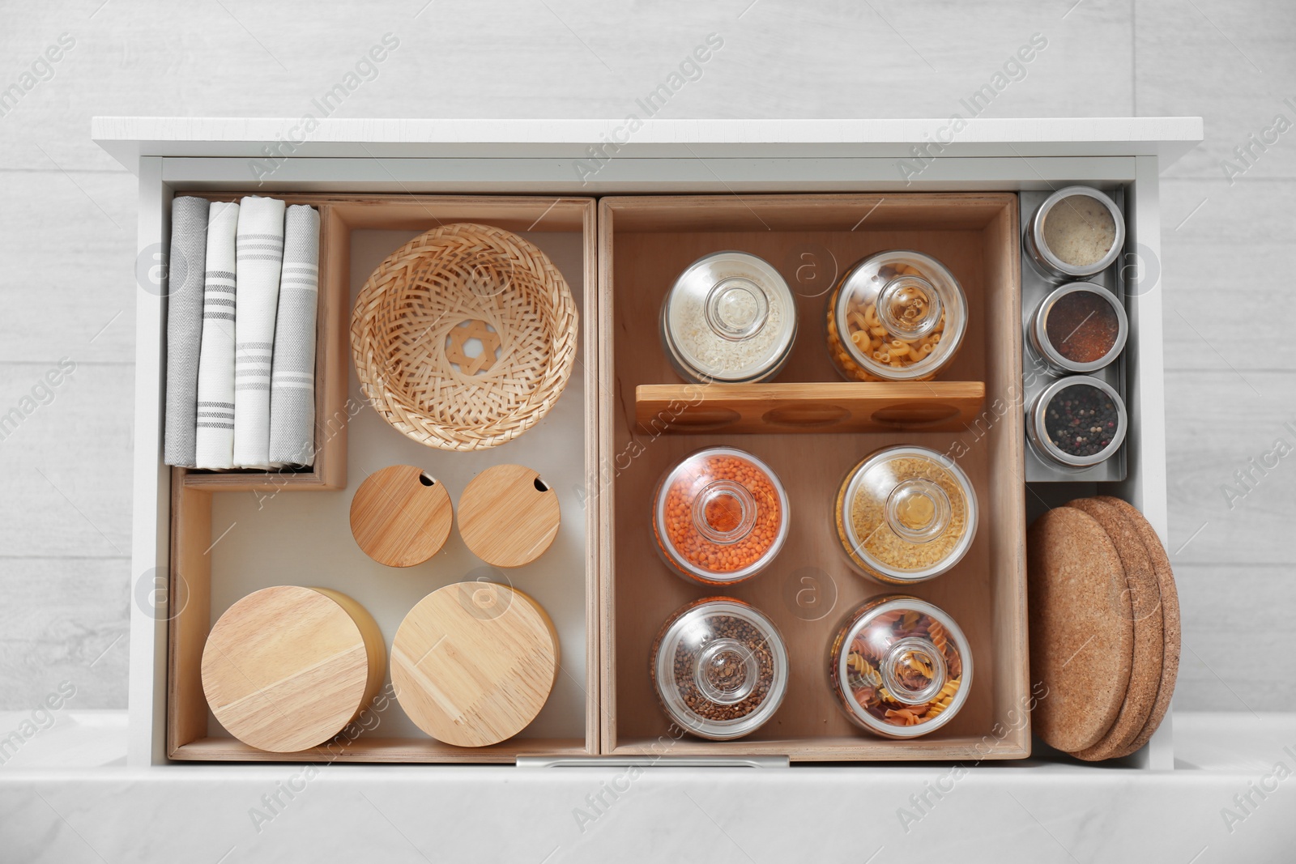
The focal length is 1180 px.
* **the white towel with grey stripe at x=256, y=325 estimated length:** 8 inches
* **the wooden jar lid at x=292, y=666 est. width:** 5 inches
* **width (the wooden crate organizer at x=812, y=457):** 13 inches
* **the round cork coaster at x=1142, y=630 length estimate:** 6 inches
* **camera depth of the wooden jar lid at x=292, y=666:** 34 inches
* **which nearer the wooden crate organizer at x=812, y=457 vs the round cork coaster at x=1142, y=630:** The round cork coaster
